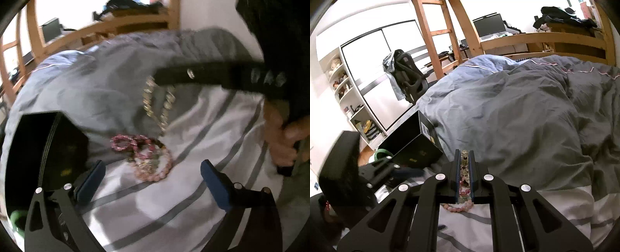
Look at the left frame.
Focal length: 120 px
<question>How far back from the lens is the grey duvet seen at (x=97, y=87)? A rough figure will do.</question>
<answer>19cm</answer>
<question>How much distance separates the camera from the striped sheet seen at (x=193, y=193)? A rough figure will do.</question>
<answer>11cm</answer>
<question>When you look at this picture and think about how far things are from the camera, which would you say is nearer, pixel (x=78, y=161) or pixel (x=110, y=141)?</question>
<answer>Pixel (x=78, y=161)</answer>
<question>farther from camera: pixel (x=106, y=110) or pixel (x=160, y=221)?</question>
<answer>Pixel (x=106, y=110)</answer>
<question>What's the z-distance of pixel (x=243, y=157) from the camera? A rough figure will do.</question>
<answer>11cm</answer>
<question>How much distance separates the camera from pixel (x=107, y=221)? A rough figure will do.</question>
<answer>9cm</answer>
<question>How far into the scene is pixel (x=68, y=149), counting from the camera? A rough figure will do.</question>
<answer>10cm</answer>
